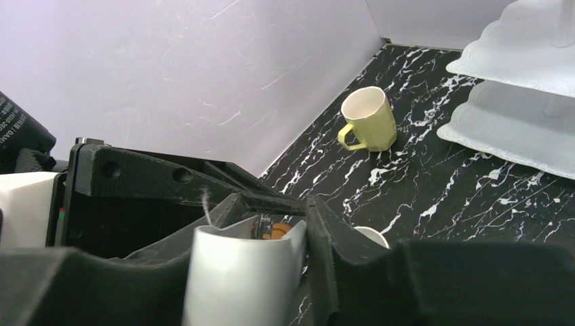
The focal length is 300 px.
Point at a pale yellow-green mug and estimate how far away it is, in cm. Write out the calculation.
Location: (366, 109)
Endpoints: (367, 87), (367, 149)
Apparent size = 149 - 87 = 62 px
Physical size: about 11.7 cm
Distance = focal length * physical size / apparent size = 300 * 11.7 / 62 = 56.6 cm
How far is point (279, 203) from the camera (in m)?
0.168
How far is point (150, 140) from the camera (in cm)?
62.9
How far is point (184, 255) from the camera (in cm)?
7.2
